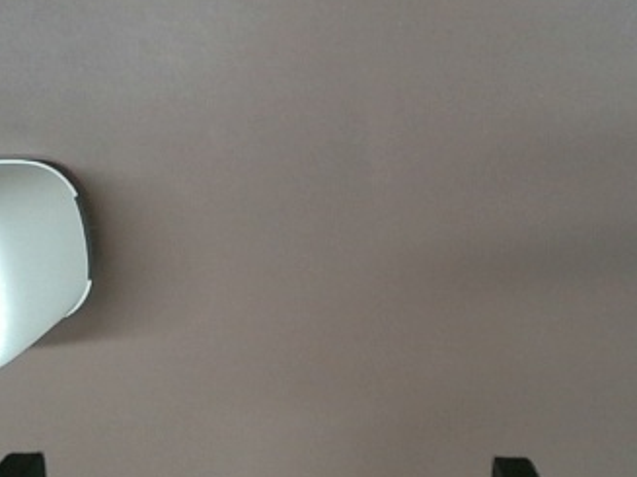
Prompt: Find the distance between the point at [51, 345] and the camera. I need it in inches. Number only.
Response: 25.5

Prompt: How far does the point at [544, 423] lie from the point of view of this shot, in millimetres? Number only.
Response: 651

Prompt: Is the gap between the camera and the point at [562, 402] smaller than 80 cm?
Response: yes

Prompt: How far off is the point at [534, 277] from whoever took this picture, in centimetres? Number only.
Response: 62.5

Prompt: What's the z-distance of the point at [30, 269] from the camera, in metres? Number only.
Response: 0.513

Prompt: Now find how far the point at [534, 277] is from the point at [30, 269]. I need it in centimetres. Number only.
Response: 39.1

